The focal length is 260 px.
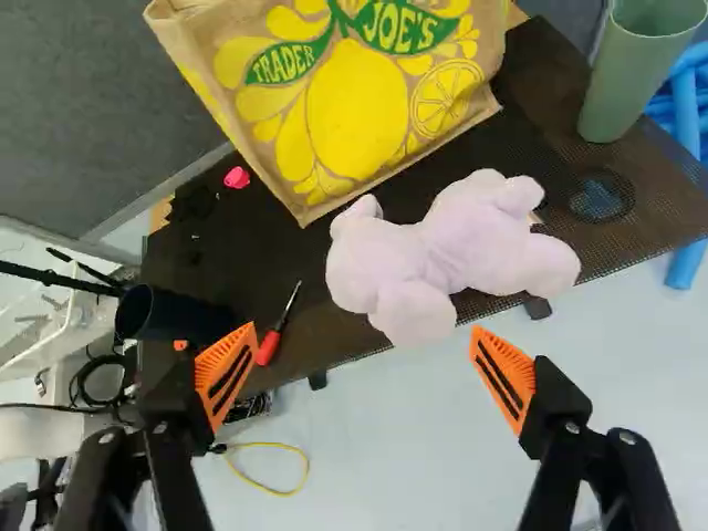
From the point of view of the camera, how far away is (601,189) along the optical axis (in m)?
0.360

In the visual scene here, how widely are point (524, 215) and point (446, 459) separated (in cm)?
85.0

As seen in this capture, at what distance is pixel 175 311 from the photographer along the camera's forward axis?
430 mm

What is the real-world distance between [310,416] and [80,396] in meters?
0.708

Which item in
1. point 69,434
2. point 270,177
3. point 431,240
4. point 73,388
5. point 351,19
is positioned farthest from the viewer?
point 73,388

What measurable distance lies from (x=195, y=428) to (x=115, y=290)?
0.845 m

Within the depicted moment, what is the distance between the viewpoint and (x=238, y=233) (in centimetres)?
61.3

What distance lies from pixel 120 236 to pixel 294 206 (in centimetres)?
78.8

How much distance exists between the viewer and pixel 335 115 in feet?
1.330

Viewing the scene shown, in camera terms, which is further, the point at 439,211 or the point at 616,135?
the point at 616,135

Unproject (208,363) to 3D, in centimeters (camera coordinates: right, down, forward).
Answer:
(-8.0, 4.5, 13.7)

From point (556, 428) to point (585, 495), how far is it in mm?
995

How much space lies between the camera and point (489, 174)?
34.6 centimetres

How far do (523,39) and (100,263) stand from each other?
56.22 inches

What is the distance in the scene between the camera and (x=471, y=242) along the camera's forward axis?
277 mm

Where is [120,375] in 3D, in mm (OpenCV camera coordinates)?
(-794, 325, 853)

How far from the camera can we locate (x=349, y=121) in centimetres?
41.3

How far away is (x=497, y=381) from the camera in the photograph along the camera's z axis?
5.70 inches

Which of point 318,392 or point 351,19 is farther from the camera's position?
point 318,392

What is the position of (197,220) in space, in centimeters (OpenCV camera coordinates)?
(-42.3, -14.3, 67.6)

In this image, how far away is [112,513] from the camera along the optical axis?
3.33 inches

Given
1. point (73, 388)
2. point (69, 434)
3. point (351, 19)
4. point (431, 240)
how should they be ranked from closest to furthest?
point (431, 240), point (351, 19), point (69, 434), point (73, 388)
